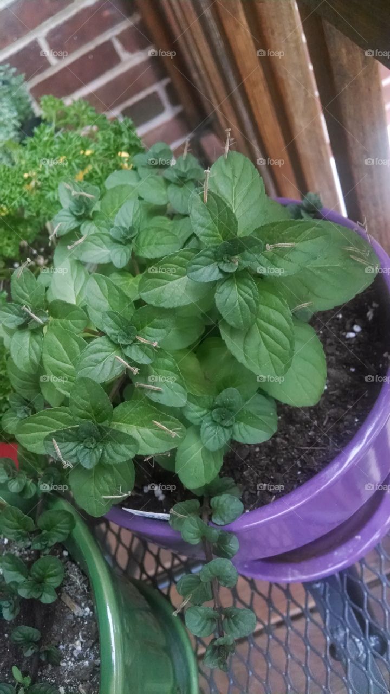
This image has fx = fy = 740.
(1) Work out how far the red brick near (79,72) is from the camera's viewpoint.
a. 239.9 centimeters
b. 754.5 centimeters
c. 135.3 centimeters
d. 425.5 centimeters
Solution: c
